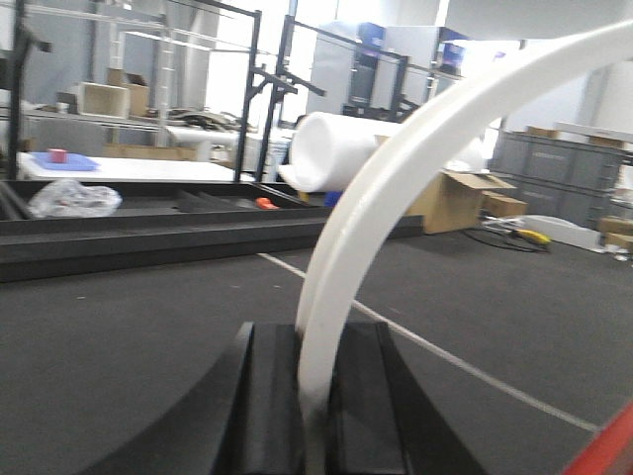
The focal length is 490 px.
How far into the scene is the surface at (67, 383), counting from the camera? 675mm
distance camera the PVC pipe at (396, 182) 96mm
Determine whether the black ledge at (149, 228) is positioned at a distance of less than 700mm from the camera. no
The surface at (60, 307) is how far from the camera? 880mm
